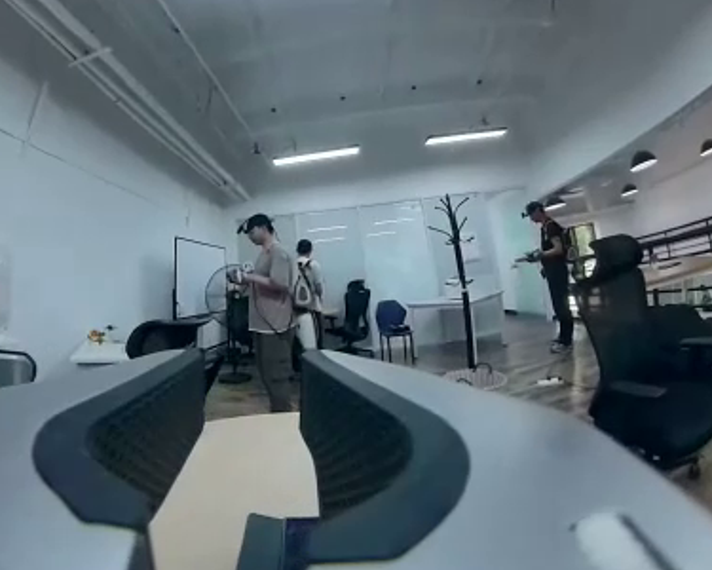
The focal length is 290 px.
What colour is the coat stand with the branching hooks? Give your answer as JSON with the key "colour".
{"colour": "black"}
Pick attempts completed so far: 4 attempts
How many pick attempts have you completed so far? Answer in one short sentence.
I have completed 4 pick attempts so far.
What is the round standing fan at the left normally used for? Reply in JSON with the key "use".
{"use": "blowing air to cool people or a room"}
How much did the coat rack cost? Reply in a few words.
Can't tell from the photo.
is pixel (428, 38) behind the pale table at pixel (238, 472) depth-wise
Yes
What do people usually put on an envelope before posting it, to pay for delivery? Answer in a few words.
A postage stamp.
